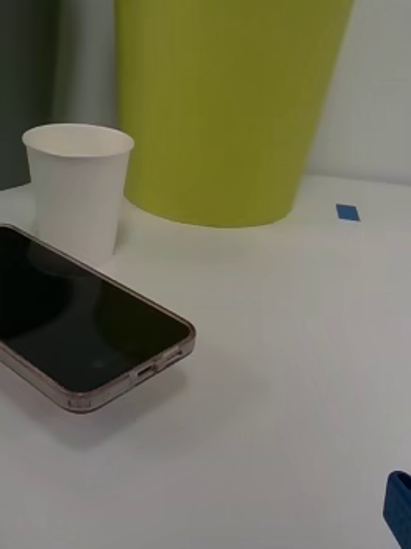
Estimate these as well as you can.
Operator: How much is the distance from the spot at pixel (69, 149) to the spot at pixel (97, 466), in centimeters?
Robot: ~24.4 centimeters
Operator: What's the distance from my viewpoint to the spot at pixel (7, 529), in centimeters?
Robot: 22.4 centimeters from the camera.
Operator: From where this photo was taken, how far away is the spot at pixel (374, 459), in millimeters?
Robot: The camera is 287 millimeters from the spot at pixel (374, 459).
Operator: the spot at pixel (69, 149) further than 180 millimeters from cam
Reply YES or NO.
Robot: YES
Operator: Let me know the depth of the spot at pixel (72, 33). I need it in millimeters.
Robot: Estimated at 610 millimeters.
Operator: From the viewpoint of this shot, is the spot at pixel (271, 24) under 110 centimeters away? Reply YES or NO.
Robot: YES
